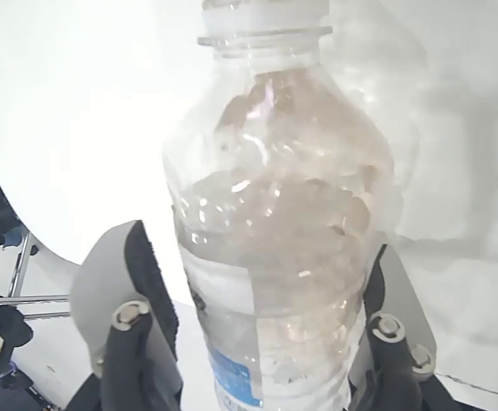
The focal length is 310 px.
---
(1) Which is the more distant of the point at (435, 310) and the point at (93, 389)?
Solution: the point at (435, 310)
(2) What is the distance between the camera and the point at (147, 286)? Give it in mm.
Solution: 98 millimetres
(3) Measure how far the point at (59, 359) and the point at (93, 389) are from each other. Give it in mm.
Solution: 3850 millimetres
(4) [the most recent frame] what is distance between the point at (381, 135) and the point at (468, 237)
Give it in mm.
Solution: 51 millimetres
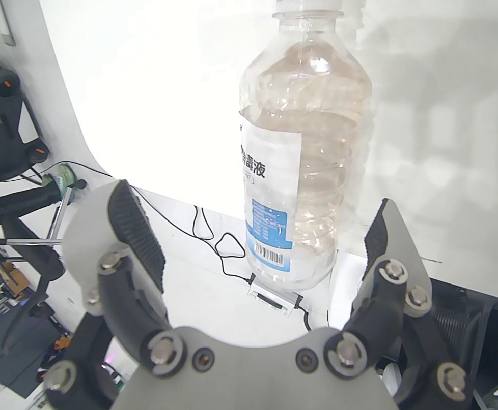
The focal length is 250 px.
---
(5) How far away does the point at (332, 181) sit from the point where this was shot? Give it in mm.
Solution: 119 millimetres
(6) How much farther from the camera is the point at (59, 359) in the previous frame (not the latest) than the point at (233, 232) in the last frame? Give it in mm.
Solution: 1819 millimetres
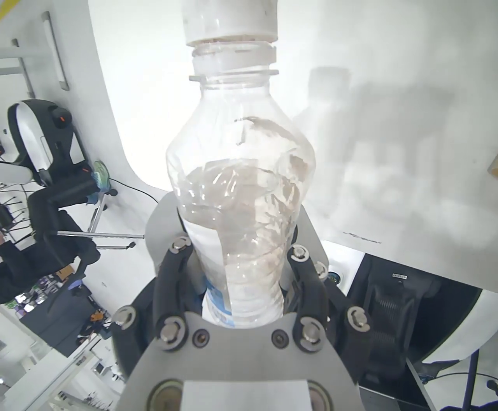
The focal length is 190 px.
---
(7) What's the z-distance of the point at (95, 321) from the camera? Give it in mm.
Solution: 4495 millimetres
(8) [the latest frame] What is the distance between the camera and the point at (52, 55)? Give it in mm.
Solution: 1066 millimetres
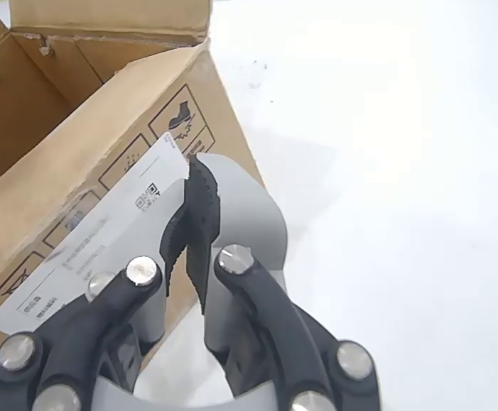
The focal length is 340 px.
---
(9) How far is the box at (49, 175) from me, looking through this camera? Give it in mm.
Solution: 159 millimetres
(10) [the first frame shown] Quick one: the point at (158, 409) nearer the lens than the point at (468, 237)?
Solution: yes
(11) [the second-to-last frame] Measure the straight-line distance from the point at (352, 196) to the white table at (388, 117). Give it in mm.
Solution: 72 millimetres
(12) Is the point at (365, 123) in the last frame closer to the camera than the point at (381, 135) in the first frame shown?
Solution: no
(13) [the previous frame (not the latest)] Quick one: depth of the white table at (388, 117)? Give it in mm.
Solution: 136 millimetres
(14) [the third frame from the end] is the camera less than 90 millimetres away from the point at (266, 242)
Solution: no
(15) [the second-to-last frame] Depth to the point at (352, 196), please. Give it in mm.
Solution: 177 millimetres
